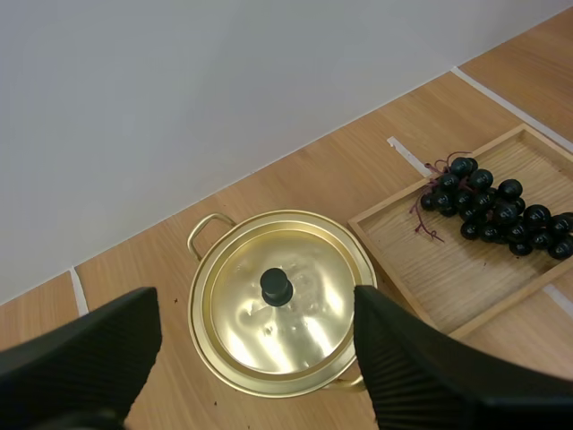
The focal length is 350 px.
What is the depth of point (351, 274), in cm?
31.0
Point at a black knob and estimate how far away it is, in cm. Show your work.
Pixel: (275, 284)
Edge pixels: (276, 268), (276, 305)
Span in pixels = 305 - 268 = 37 px
Real span: about 3.3 cm
Distance = focal length * real span / span in pixels = 350 * 3.3 / 37 = 31.2 cm
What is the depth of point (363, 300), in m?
0.11
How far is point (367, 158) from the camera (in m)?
0.47
